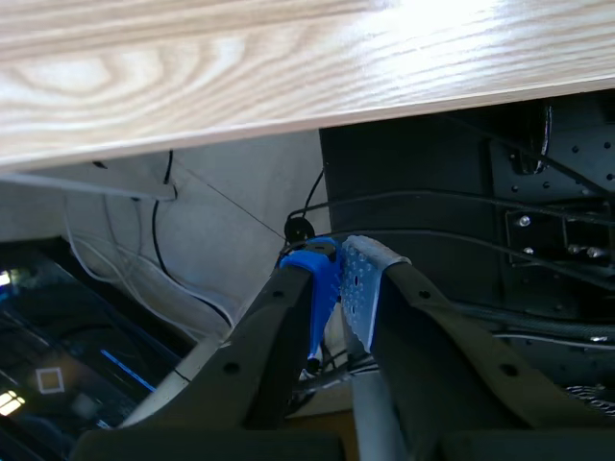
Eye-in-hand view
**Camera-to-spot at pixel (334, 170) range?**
Approximately 0.37 m

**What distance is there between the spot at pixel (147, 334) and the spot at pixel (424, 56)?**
Approximately 0.80 m

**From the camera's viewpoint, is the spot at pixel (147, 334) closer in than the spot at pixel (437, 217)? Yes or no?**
No

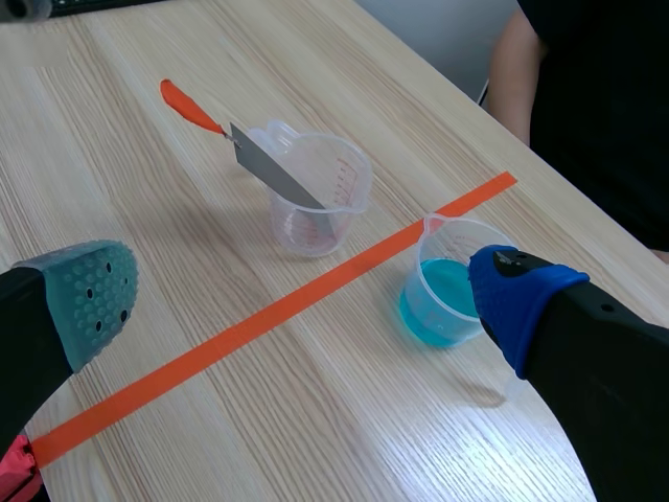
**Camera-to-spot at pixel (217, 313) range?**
Approximately 0.36 m

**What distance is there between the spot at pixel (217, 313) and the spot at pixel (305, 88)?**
Approximately 0.33 m

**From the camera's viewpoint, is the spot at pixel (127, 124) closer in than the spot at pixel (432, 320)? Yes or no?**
No

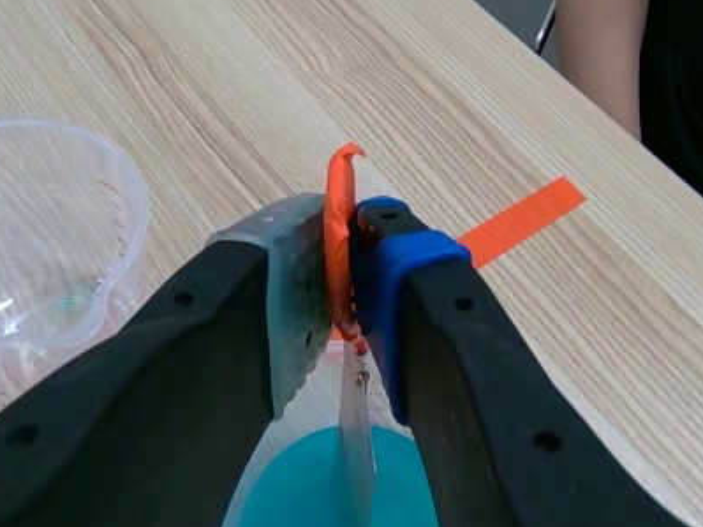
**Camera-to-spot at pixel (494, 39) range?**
Approximately 0.44 m

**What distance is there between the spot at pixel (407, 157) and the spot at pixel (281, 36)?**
Approximately 0.12 m

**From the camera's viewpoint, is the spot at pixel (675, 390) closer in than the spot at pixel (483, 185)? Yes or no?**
Yes

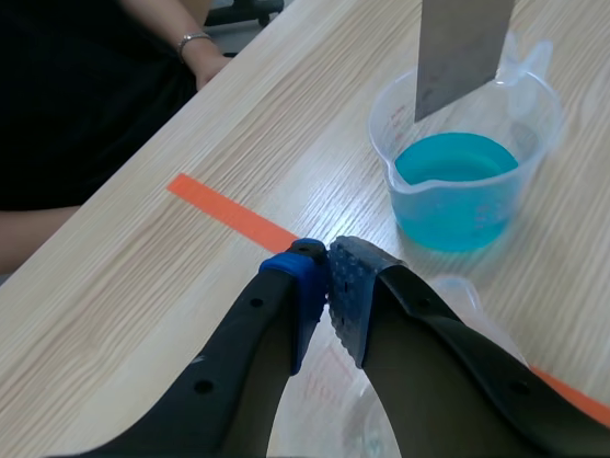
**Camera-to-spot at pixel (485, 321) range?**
Approximately 0.25 m

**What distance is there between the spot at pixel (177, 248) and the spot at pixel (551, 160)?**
Approximately 0.28 m

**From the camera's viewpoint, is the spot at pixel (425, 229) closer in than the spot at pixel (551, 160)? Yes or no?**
Yes

